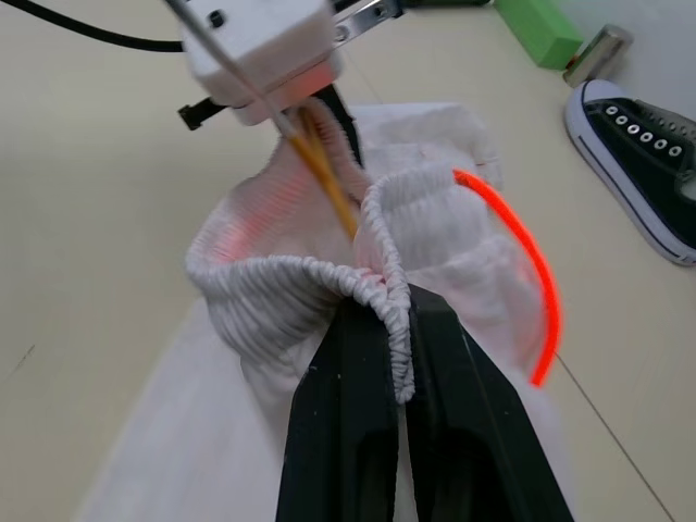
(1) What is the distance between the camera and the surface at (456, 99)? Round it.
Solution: 52 cm
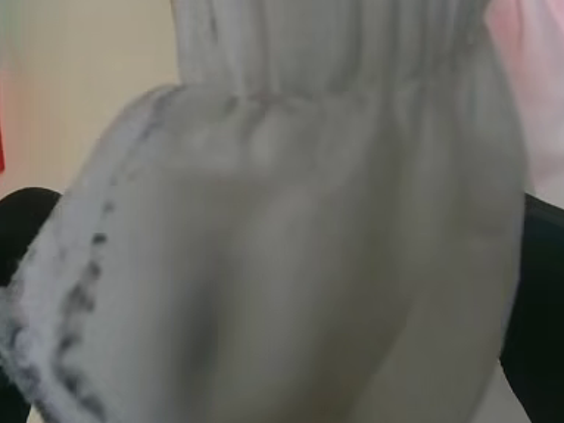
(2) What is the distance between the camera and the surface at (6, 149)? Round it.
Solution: 50 cm
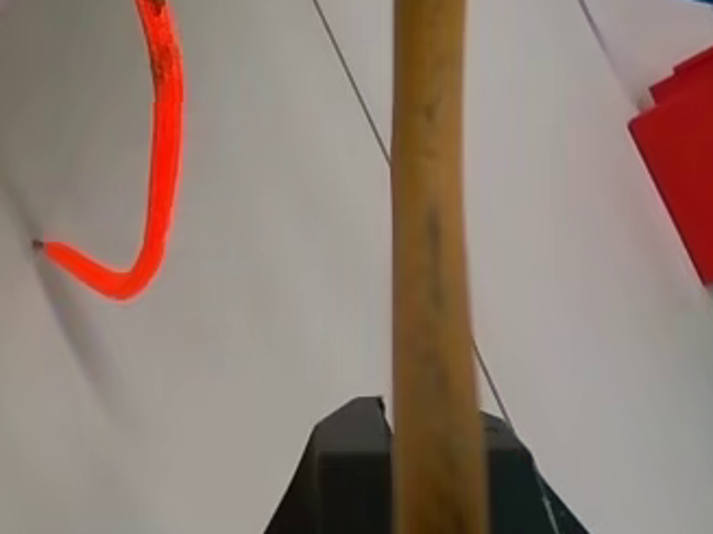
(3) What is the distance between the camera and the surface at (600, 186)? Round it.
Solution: 48 cm
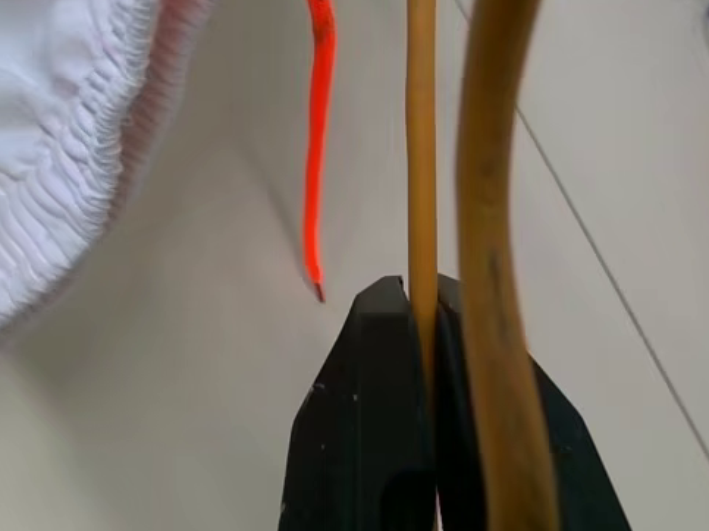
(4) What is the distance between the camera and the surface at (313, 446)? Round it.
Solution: 6 cm
